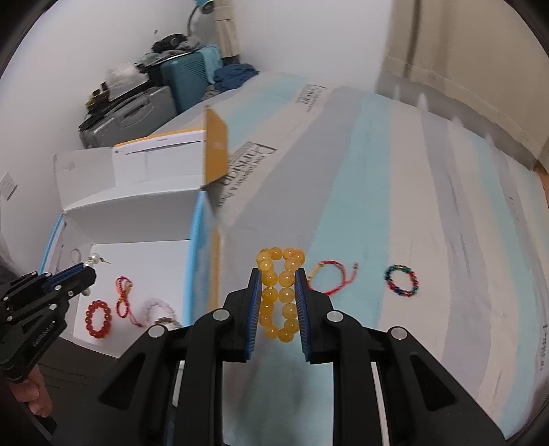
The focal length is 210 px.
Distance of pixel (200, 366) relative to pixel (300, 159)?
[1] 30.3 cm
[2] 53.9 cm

[2]

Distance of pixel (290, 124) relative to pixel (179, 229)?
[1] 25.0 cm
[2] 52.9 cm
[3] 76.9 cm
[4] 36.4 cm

[2]

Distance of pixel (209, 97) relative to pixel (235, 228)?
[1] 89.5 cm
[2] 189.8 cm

[1]

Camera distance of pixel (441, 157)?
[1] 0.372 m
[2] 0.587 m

[2]

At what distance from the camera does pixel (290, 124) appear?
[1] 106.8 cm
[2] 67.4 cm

[2]

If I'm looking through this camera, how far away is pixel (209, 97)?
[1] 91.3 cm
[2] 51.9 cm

[1]

